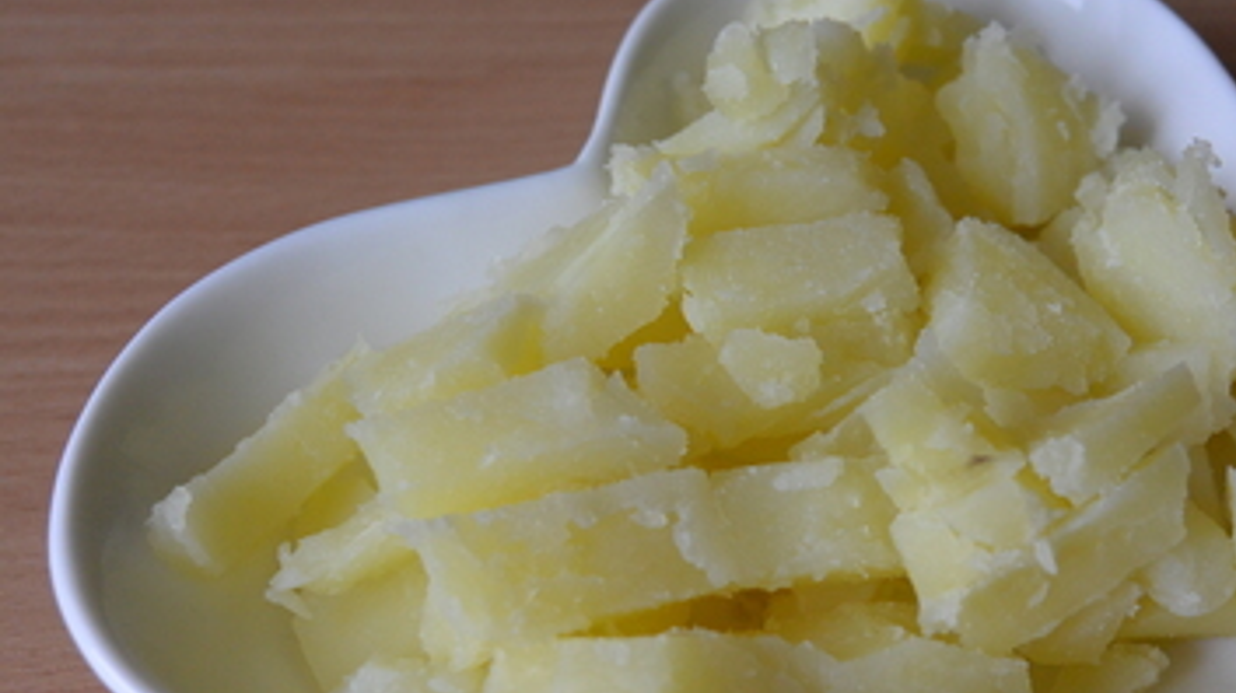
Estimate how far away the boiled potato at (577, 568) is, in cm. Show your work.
Endpoints: (406, 540), (708, 479)
Physical size ≈ 4.5 cm
Size in the image = √((708 - 406)² + (540 - 479)²) = 308 px
Focal length ≈ 1570 px
Distance from the camera = focal length · physical size / size in the image = 1570 · 4.5 / 308 = 22.9 cm
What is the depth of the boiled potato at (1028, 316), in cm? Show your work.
Endpoints: (948, 240), (1104, 380)
Physical size ≈ 3.3 cm
Size in the image = √((1104 - 948)² + (380 - 240)²) = 210 px
Distance from the camera = focal length · physical size / size in the image = 1570 · 3.3 / 210 = 24.7 cm
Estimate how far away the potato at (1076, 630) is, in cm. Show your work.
Endpoints: (1026, 659), (1140, 586)
Physical size ≈ 2.0 cm
Size in the image = √((1140 - 1026)² + (659 - 586)²) = 135 px
Distance from the camera = focal length · physical size / size in the image = 1570 · 2.0 / 135 = 23.3 cm
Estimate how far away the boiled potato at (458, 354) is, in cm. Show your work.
Endpoints: (353, 392), (539, 323)
Physical size ≈ 3.2 cm
Size in the image = √((539 - 353)² + (392 - 323)²) = 198 px
Distance from the camera = focal length · physical size / size in the image = 1570 · 3.2 / 198 = 25.4 cm
